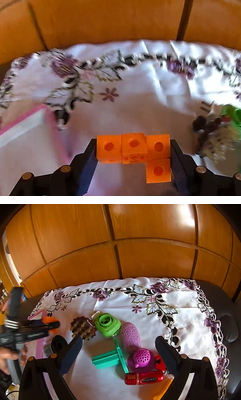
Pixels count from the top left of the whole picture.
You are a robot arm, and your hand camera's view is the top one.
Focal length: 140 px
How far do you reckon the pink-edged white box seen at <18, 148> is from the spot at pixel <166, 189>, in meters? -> 0.216 m
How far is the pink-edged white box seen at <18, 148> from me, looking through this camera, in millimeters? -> 163 mm
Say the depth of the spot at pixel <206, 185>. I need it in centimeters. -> 5.1 cm
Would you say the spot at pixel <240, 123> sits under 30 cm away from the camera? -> yes
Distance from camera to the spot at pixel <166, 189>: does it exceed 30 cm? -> no
